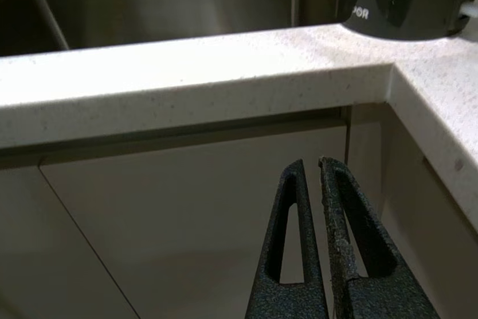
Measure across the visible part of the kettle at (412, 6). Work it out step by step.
True size: about 13.4 cm
Opposite edges: (337, 6), (472, 6)
Size in the image = 472 - 337 = 135 px
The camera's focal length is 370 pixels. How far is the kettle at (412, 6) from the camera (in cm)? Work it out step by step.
Distance = focal length * true size / size in the image = 370 * 13.4 / 135 = 36.7 cm
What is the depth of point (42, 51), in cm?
66.6
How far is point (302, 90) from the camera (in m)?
0.34
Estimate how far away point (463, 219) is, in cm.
28.8
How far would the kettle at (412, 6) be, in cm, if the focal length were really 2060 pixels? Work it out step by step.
Distance = focal length * true size / size in the image = 2060 * 13.4 / 135 = 204.5 cm
